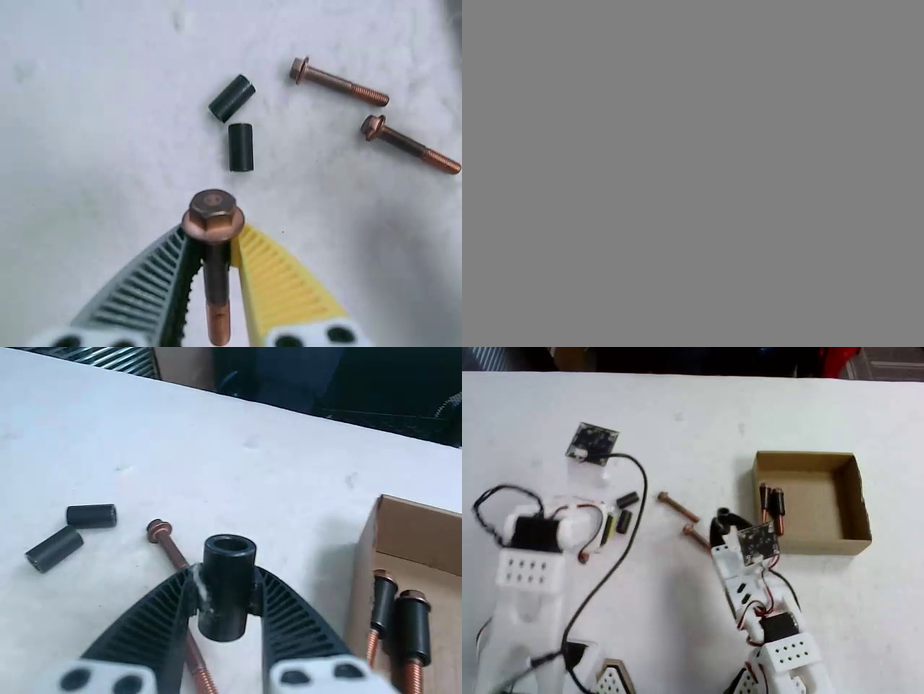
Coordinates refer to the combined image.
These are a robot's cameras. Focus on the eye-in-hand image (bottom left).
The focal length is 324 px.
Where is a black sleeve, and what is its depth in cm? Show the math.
Pixel: (229, 557)
Endpoints: (223, 642), (227, 534)
Span in pixels = √((227 - 223)² + (642 - 534)²) = 108 px
True span ≈ 4.2 cm
Depth = focal length × true span / span in pixels = 324 × 4.2 / 108 = 12.6 cm
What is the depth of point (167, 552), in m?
0.235
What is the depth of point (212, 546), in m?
0.120
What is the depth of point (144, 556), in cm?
24.1
